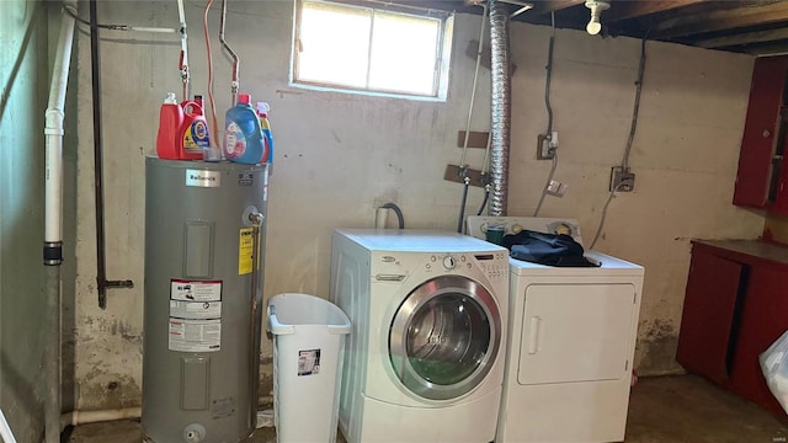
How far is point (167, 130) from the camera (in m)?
2.070
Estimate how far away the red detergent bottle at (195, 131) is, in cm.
209.4
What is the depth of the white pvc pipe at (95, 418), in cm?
259.8
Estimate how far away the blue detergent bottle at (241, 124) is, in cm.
215.4
